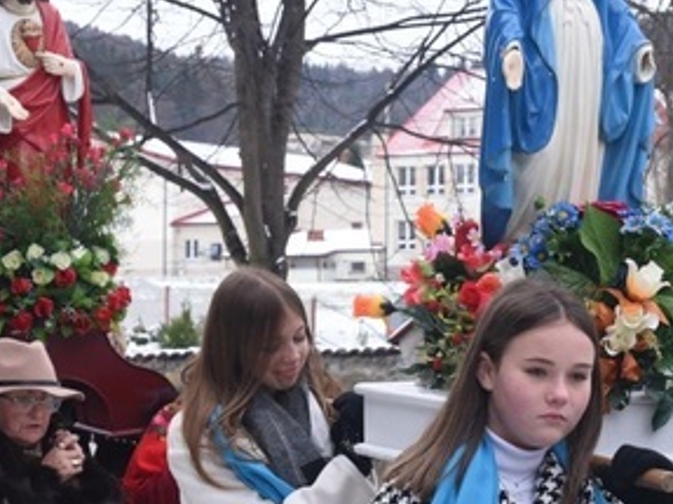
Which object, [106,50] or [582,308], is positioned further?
[106,50]

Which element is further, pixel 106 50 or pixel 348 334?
pixel 348 334

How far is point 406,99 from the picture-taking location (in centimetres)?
1794

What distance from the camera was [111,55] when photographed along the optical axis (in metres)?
17.9

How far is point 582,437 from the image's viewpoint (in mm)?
3724

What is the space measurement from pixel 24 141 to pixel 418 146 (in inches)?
519

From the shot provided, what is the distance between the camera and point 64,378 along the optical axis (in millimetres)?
7907

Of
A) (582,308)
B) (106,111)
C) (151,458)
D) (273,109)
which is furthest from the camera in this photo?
(106,111)

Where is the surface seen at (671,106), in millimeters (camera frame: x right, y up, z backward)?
(3567, 1548, -20209)

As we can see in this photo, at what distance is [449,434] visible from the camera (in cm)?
366

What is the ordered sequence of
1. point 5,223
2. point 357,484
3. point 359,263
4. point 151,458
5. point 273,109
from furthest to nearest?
point 359,263 > point 273,109 > point 5,223 > point 151,458 > point 357,484

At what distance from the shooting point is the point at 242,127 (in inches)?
640

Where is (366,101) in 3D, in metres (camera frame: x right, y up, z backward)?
(0.31, 1.51, -19.29)

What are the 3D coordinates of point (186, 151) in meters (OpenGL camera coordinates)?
(-1.30, 0.87, -16.70)

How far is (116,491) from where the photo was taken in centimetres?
540

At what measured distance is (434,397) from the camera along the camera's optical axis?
472cm

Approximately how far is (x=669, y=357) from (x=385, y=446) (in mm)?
803

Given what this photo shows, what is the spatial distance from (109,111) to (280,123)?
405cm

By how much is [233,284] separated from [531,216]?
5.13 ft

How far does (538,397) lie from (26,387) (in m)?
2.08

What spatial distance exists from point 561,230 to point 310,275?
170ft

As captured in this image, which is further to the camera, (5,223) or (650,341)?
(5,223)

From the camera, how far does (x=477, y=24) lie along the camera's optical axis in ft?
52.7
